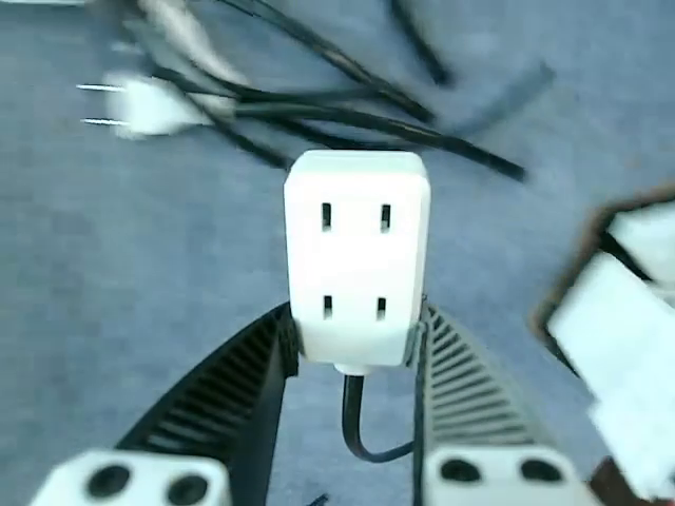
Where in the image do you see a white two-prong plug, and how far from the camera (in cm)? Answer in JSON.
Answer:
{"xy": [142, 105], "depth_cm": 17.8}

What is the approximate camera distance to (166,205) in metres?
0.203

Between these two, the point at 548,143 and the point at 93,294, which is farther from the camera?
the point at 93,294

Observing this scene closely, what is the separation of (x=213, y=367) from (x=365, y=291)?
0.040m

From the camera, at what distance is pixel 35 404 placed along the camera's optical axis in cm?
25.6

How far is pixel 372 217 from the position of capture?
0.109 meters

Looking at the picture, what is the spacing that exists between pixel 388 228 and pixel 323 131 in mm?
90

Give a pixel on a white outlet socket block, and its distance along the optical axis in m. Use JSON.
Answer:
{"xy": [358, 265], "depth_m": 0.115}

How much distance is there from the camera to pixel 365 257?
11.3cm

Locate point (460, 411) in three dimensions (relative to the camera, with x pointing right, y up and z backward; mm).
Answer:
(24, -30, -92)

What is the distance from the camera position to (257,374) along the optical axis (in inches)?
4.10

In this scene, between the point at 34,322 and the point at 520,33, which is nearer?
the point at 520,33

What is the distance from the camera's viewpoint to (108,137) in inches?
7.44

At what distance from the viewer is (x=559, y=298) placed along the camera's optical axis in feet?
0.740

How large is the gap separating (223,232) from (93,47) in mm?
84

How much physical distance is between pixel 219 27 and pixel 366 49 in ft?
0.173

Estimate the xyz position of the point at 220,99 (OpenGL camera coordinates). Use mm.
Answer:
(-43, 58, -178)

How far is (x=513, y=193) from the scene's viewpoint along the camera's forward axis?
0.200m

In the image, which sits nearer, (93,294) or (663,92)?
(663,92)
